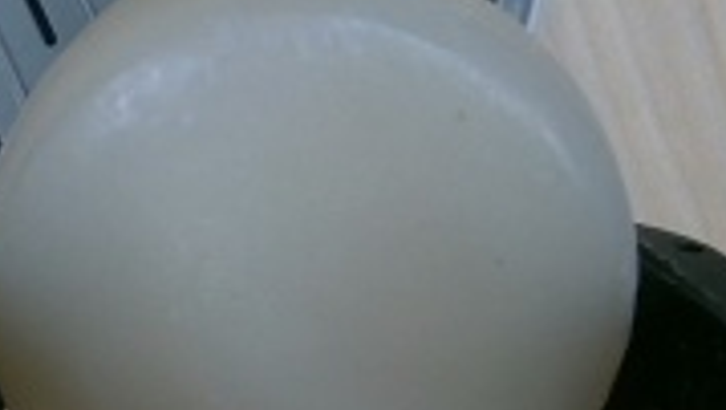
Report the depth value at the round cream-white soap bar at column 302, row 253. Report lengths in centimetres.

About 7.7 cm

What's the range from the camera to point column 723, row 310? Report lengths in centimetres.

About 8.3 cm

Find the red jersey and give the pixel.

I can't see the red jersey here.

